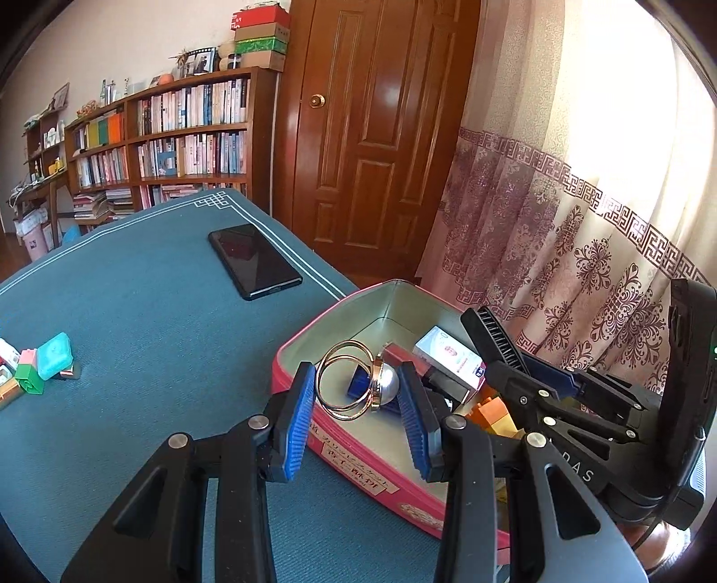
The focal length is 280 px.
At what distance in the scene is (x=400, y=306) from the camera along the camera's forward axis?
11.74 inches

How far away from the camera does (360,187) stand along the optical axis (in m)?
1.274

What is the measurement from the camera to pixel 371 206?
1334 mm

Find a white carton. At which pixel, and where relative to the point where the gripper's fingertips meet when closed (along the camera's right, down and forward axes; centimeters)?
[451, 361], offset (9.1, 2.3, 11.2)

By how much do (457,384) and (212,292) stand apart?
27.8cm

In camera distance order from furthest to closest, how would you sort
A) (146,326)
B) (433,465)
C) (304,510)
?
(146,326) → (304,510) → (433,465)

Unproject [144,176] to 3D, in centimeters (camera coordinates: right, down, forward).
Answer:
(-117.6, -69.4, 109.5)

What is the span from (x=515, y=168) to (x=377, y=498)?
2.086 ft

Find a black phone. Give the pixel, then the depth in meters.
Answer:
(253,260), 0.335 meters

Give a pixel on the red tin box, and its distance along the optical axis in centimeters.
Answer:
(359, 467), 14.3 centimeters

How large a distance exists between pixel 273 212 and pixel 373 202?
21.28 inches

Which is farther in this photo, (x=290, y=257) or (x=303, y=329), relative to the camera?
(x=290, y=257)

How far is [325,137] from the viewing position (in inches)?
44.37

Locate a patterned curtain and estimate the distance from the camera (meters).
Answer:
(583, 251), 0.414 meters

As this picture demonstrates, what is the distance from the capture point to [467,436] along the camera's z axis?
66mm

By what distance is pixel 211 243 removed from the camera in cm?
36.0

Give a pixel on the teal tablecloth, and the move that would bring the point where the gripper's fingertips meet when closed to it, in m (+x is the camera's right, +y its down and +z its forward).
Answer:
[135, 314], offset (-0.251, -0.018, 0.112)

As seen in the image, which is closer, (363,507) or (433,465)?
(433,465)

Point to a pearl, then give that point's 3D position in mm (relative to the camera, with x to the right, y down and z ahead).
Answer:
(388, 384), at (14, 35, 110)

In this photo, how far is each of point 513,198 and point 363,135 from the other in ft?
2.811

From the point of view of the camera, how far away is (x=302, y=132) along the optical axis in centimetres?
111.8

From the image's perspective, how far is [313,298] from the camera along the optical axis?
0.316m

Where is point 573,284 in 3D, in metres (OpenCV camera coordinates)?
(0.471, -0.033, 0.452)
